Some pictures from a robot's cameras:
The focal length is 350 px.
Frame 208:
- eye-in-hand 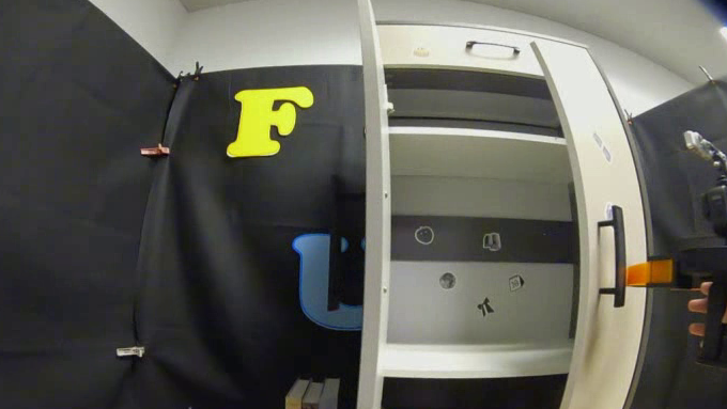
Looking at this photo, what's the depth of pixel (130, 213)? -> 88.1 cm
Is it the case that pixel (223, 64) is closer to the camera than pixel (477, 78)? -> no
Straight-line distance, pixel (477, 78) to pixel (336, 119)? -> 54.1 cm
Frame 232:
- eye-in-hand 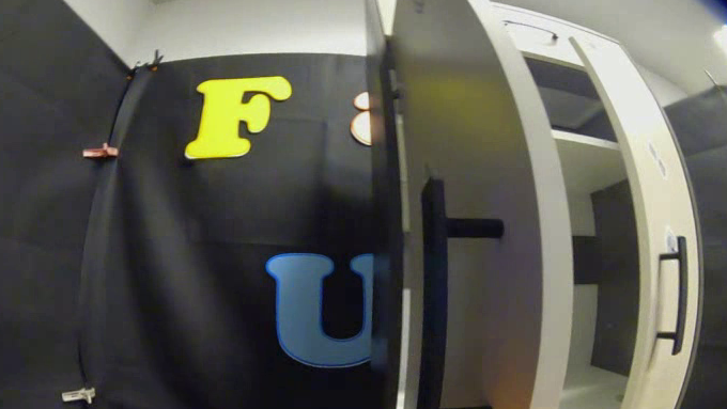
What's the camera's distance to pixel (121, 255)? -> 62.2 cm
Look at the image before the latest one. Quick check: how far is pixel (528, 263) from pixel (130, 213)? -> 115.8 cm
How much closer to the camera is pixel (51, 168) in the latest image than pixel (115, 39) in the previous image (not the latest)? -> 23.2 cm
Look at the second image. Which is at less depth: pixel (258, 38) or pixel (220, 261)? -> pixel (220, 261)
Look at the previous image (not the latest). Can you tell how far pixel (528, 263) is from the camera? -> 81.3 cm
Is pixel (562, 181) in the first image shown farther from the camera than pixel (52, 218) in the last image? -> yes
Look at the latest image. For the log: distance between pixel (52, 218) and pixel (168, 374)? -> 49.4 cm
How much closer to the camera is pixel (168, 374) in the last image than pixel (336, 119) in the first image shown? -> 55.0 cm
